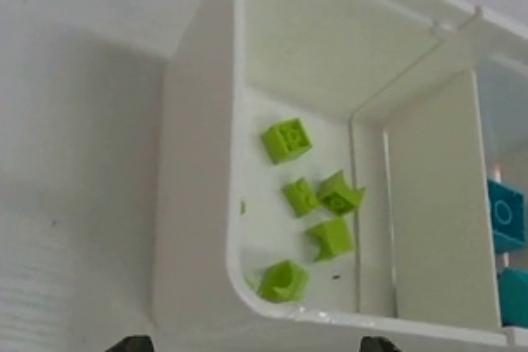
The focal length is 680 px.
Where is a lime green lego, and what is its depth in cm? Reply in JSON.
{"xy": [285, 138], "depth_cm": 31.3}
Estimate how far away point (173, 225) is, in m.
0.252
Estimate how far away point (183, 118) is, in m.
0.257
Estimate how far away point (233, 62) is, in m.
0.205
